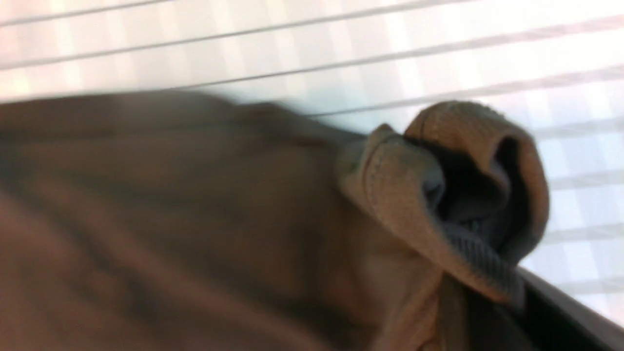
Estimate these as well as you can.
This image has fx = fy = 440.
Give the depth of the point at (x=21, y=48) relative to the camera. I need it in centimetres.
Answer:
38.7 cm
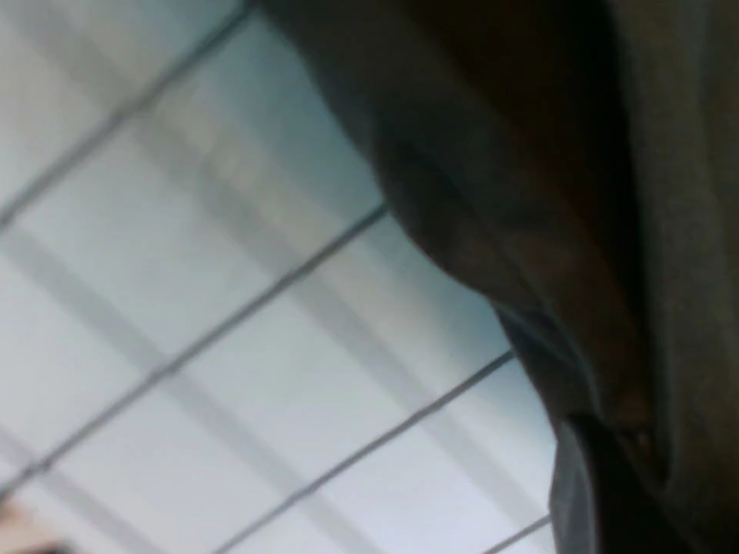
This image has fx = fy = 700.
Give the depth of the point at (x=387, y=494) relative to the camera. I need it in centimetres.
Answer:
17.7 cm
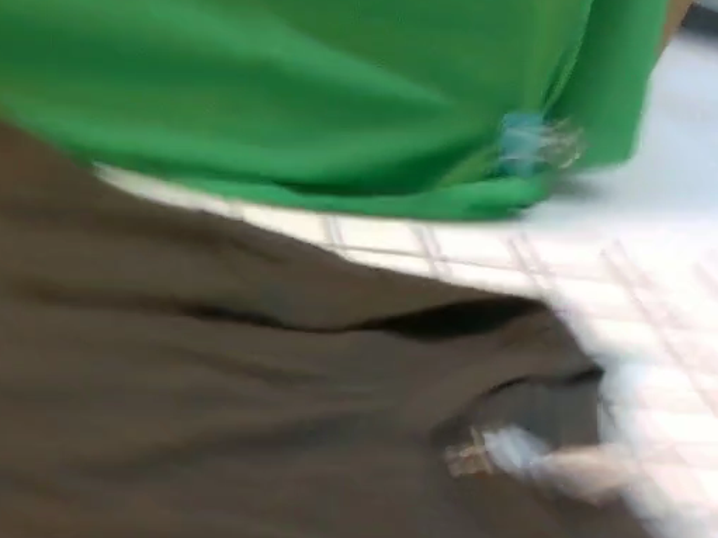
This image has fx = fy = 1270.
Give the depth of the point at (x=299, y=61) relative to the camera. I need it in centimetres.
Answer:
65.7 cm
